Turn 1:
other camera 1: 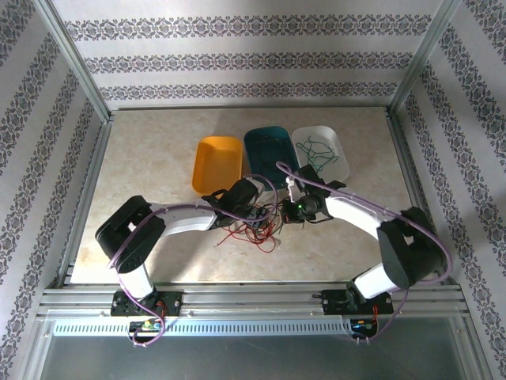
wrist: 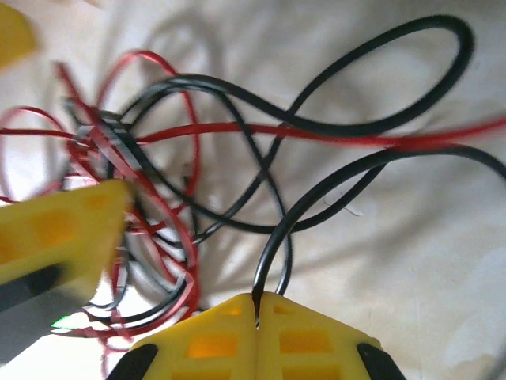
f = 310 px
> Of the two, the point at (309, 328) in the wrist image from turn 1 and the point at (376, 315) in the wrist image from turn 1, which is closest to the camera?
The point at (309, 328) in the wrist image from turn 1.
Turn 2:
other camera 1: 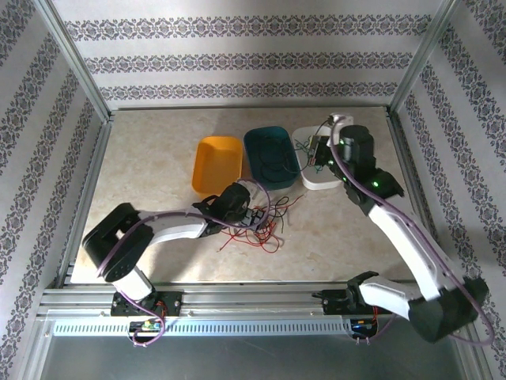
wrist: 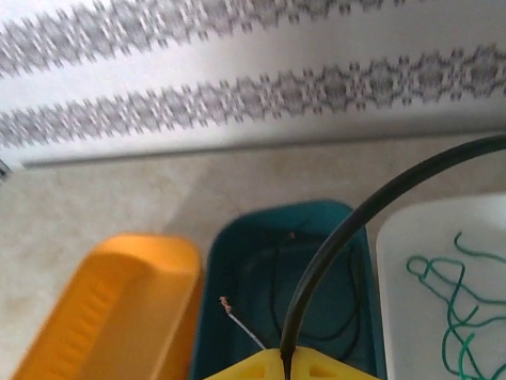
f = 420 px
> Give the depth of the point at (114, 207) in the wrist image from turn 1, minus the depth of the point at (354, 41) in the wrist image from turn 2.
-40.1 cm.
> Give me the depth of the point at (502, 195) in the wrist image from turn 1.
About 9.5 cm.
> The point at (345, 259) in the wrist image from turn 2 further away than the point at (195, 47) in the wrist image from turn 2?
No.
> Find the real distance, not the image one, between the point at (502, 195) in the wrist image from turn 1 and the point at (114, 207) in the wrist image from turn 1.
About 12.1 cm.
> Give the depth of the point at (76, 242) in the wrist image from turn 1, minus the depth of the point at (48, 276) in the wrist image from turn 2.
-51.5 cm.
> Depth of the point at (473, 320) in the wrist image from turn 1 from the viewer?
About 10.6 cm.
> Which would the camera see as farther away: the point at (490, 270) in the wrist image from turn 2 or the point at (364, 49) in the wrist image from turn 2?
The point at (364, 49) in the wrist image from turn 2.
